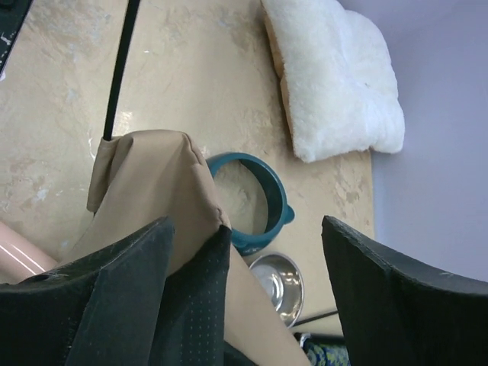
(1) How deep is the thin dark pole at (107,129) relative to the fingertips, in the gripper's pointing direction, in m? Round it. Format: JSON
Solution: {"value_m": 0.09}
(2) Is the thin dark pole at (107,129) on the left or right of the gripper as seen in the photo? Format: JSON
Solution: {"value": "left"}
